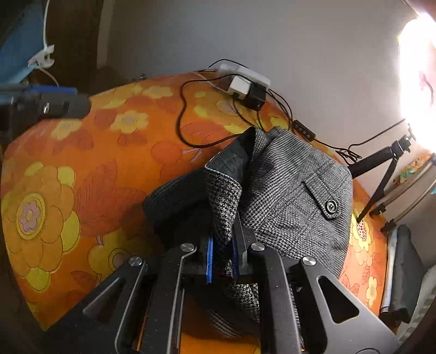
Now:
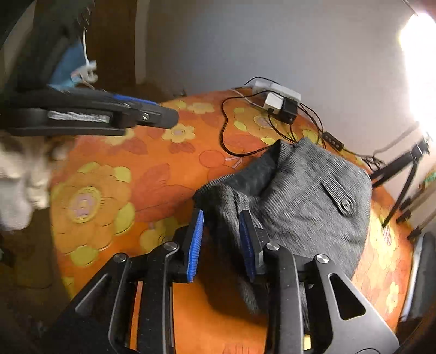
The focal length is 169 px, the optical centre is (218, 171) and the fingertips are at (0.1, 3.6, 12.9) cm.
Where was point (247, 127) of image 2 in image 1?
[208, 113]
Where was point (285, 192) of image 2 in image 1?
[266, 195]
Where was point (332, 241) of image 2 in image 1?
[317, 250]
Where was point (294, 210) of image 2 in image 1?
[277, 217]
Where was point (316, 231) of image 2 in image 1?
[300, 238]
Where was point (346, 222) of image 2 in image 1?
[330, 226]
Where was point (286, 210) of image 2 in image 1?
[268, 219]
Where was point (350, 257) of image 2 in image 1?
[335, 265]
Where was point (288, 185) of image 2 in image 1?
[269, 185]
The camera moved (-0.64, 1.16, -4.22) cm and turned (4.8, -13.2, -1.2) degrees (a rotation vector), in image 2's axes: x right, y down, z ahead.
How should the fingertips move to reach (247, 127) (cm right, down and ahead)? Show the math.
In image 1: (208, 113)
Lens distortion: small
Without the rotation = (208, 113) rotated by (-4.8, 13.2, 1.2) degrees = (248, 128)
Parallax in x = 248 − 247 = 1 px, too small to triangulate
Depth ≈ 35.5 cm
Right of the camera ≈ 6.3 cm
Down from the camera ≈ -9.7 cm
From the fingertips = (right, down, depth) − fingertips = (6.3, -9.7, 35.5) − (0.1, 3.6, 12.9) = (6.2, -13.3, 22.6) cm
Between the fingers? no
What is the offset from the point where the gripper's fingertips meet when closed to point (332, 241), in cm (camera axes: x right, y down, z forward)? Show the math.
In image 1: (317, 250)
Lens distortion: too large to triangulate
Depth ≈ 13.6 cm
Right of the camera ≈ 12.0 cm
Down from the camera ≈ 7.4 cm
From the fingertips = (right, down, depth) − fingertips = (12.0, 7.4, 13.6) − (0.1, 3.6, 12.9) = (11.9, 3.8, 0.7) cm
Between the fingers? no
